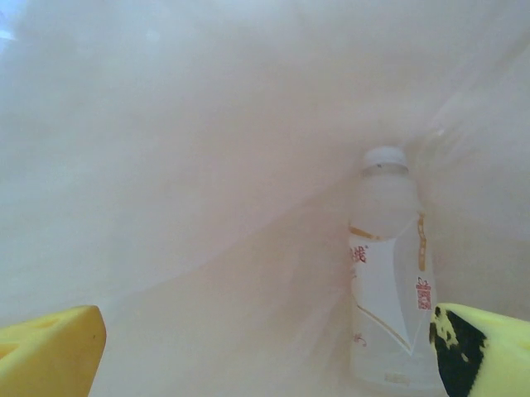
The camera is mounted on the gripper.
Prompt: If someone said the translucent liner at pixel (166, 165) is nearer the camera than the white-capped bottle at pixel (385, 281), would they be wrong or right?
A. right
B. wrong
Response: B. wrong

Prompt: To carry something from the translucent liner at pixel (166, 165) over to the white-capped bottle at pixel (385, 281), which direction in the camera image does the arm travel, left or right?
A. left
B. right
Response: B. right

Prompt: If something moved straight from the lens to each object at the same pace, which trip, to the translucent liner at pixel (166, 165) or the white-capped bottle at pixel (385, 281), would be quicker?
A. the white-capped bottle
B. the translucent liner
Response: A. the white-capped bottle

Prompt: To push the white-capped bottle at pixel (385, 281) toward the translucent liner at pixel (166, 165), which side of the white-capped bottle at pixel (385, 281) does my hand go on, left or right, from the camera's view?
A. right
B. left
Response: A. right

